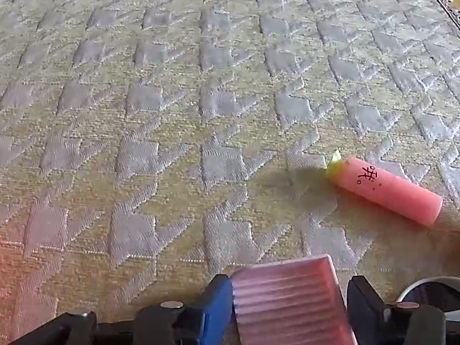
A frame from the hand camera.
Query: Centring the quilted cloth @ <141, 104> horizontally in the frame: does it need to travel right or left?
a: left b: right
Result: b
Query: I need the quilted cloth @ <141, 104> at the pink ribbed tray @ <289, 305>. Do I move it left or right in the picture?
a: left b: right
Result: b
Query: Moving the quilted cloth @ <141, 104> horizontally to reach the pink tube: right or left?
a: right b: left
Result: a
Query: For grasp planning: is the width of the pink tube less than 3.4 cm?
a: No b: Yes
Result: b
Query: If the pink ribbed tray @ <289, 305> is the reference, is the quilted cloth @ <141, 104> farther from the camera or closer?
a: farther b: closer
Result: a
